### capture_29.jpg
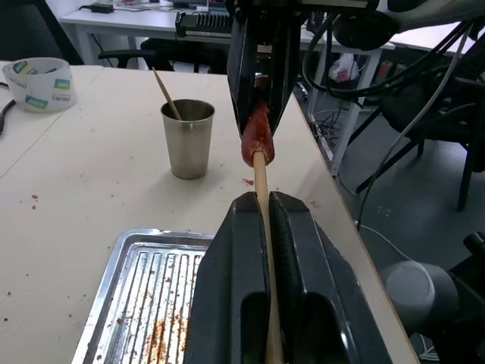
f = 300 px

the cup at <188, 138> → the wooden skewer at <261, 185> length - 25.8 cm
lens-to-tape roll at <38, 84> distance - 49.2 cm
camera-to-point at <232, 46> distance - 15.3 cm
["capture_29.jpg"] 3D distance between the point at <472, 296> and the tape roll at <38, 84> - 71.0 cm
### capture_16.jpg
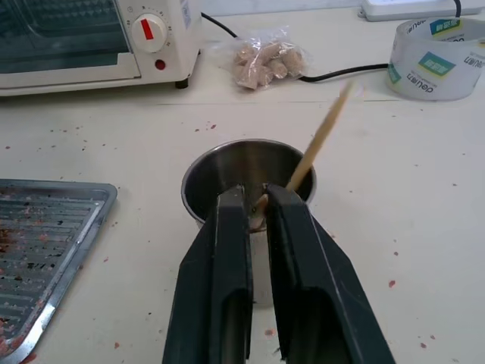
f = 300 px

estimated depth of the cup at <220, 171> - 16.4 cm
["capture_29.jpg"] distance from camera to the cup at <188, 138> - 34.6 cm
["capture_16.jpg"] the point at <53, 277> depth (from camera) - 20.9 cm
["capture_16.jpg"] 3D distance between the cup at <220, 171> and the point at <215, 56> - 36.0 cm
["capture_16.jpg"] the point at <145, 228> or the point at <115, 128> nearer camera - The point at <145, 228>
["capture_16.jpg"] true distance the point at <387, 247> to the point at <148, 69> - 32.8 cm
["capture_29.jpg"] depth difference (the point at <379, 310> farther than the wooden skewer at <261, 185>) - 16.0 cm
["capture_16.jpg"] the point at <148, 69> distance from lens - 37.1 cm
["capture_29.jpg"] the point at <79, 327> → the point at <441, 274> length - 41.9 cm
